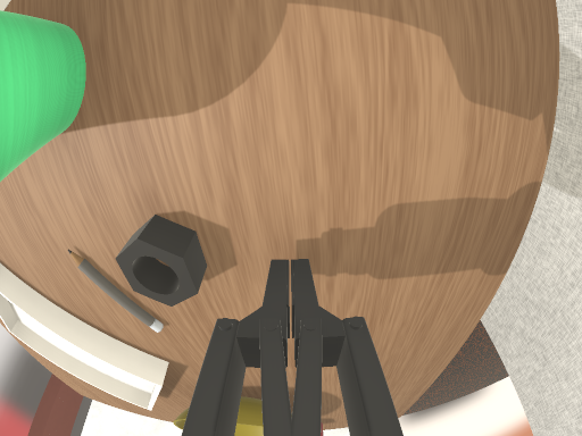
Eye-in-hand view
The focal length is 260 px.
Query: How far should I advance the hand so its fingertips are level with the spot at pixel 489,36 in mm?
Result: 12 millimetres
Query: Is the target, the nut located at 172,251, left or right of where the fingers are?
Result: left
Query: How far up or down in the gripper frame must the TCP shift to be aligned with the tray located at 81,340 in mm?
Result: 92 millimetres down
Query: Does the pen located at 116,293 lie closer than 90 millimetres to the tips of the claw? (yes/no)
Result: no
Query: Tell me if the tool tip is pointed at the spot at pixel 356,184 with no more than 30 millimetres of miss. (yes/no)
Result: no
